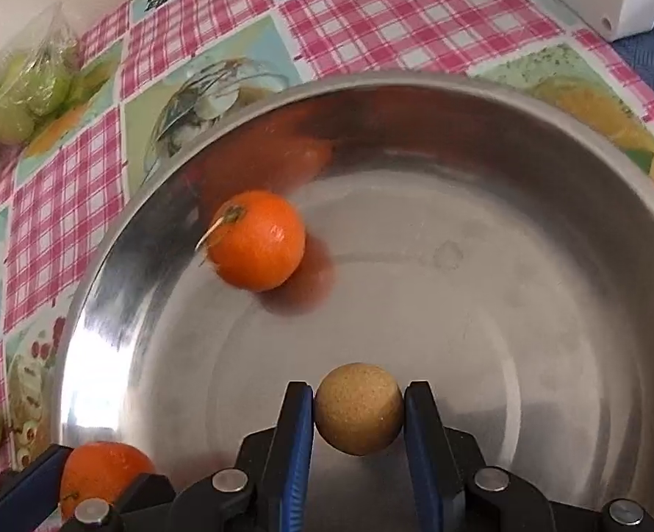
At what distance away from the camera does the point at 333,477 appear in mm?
142

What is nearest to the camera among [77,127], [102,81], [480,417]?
[480,417]

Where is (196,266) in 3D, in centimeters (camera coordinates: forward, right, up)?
(19.1, -5.7, 0.0)

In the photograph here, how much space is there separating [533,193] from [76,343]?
7.38 inches

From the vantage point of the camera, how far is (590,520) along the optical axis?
65mm

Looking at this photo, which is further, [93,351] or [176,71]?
[176,71]

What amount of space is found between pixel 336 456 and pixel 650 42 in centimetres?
23.6

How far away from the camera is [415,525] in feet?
0.41

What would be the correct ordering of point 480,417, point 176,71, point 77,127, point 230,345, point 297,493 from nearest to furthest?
point 297,493
point 480,417
point 230,345
point 176,71
point 77,127

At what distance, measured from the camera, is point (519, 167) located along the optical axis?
14.3cm

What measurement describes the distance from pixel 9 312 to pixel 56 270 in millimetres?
55

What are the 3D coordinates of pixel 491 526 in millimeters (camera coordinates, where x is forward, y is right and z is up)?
(67, 29, -46)

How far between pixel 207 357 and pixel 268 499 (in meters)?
0.11

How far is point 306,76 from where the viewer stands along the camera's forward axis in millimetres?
223

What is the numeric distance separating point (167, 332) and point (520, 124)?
162 millimetres

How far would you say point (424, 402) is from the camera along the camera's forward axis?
10.7 cm

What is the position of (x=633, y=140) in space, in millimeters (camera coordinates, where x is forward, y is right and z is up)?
(146, 122, 52)

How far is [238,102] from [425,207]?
5.03 inches

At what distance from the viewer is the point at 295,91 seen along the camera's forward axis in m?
0.17

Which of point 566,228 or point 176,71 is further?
point 176,71

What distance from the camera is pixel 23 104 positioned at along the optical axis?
29.8cm

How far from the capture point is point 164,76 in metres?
0.27
